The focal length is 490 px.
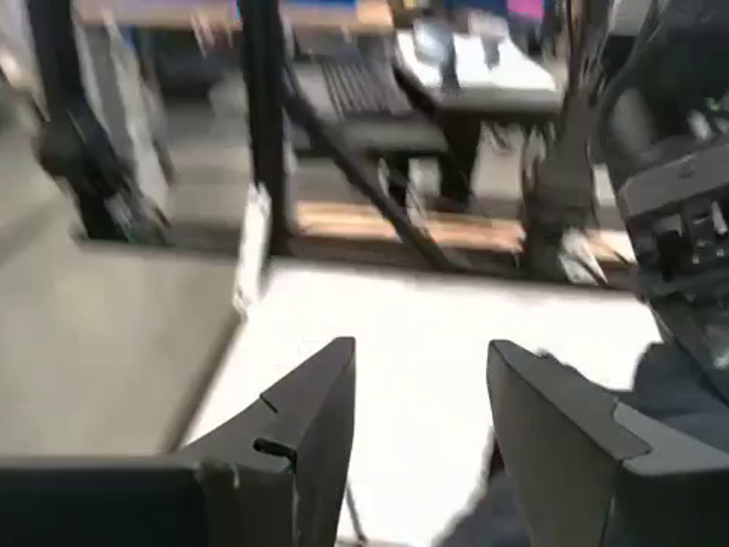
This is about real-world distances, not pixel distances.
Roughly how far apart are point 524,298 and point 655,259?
16.58 inches

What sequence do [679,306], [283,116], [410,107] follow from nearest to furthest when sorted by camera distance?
1. [679,306]
2. [283,116]
3. [410,107]

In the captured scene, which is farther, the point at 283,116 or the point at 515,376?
the point at 283,116

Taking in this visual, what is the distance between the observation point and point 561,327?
59.5 centimetres

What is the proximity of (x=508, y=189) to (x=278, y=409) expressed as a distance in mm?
922

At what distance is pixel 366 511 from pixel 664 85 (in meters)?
0.36

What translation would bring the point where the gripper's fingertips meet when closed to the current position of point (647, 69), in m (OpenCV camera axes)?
(0.141, -0.131, 0.152)

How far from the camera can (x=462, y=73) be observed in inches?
38.72

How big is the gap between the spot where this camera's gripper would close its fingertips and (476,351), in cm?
46.5

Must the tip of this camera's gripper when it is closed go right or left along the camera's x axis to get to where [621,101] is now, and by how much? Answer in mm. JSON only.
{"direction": "right", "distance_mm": 136}

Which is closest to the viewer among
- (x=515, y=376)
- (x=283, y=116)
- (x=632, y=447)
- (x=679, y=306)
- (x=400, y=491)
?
(x=632, y=447)

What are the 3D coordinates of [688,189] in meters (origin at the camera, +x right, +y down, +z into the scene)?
(0.141, -0.037, 0.208)

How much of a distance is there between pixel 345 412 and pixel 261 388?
17.02 inches

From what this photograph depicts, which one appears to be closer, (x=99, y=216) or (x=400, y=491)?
(x=400, y=491)

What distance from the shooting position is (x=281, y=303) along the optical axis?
0.62m

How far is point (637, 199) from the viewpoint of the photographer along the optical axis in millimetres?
220

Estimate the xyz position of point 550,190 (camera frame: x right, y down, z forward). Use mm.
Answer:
(231, -102, 600)

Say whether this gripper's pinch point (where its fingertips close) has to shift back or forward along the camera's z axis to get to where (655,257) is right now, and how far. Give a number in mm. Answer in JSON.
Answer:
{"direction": "forward", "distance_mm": 125}

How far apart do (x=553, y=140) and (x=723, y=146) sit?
392mm

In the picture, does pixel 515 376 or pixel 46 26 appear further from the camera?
pixel 46 26

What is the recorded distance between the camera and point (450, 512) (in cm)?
38.9

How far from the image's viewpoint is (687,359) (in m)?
0.24

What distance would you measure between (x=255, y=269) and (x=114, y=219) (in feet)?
0.77

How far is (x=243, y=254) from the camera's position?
61.0 cm

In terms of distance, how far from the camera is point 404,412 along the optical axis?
476 mm

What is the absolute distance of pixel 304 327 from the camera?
1.915ft

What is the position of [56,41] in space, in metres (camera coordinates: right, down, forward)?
(-0.358, -0.269, 0.575)
